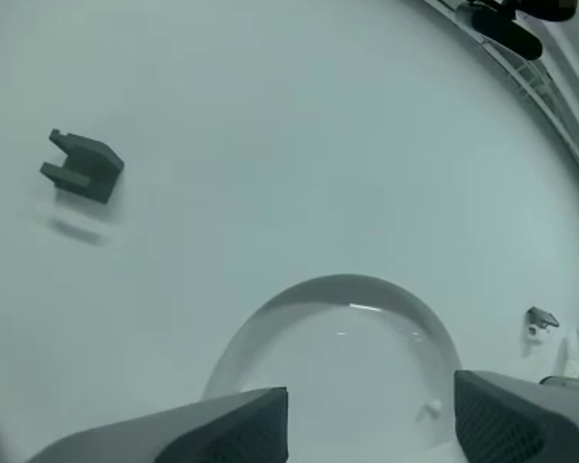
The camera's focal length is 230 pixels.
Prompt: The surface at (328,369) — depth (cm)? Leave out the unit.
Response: 24.6

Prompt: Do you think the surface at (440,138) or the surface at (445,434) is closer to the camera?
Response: surface at (445,434)

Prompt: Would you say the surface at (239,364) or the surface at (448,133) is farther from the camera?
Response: surface at (448,133)

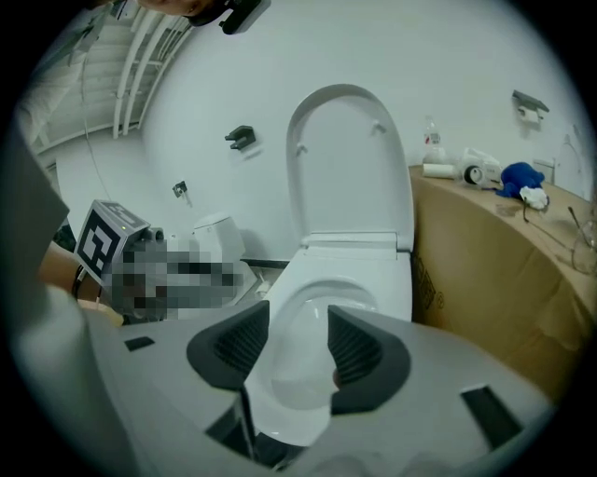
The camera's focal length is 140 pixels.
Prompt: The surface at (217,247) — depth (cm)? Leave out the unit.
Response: 87.1

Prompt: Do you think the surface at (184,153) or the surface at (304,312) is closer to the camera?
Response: surface at (304,312)

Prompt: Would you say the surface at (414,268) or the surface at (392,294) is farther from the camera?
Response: surface at (414,268)

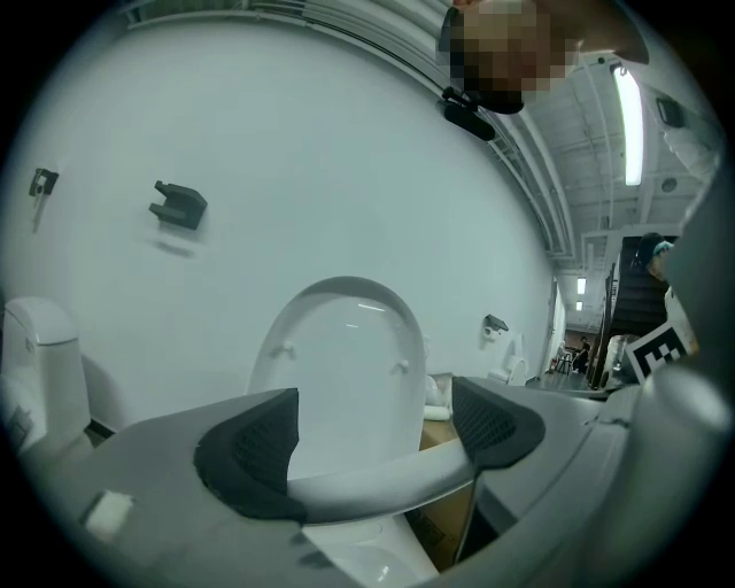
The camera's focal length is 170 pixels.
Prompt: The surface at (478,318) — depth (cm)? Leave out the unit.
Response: 101.2

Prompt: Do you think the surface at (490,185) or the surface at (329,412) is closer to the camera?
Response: surface at (329,412)

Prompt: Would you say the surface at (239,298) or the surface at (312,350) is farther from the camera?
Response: surface at (239,298)

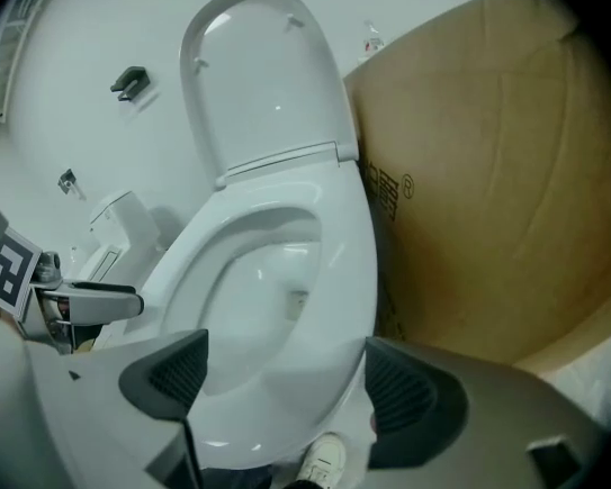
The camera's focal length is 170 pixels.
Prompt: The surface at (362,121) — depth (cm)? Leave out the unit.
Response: 28.8

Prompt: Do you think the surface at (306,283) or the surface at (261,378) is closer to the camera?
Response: surface at (261,378)

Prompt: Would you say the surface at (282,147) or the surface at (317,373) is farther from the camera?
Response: surface at (282,147)

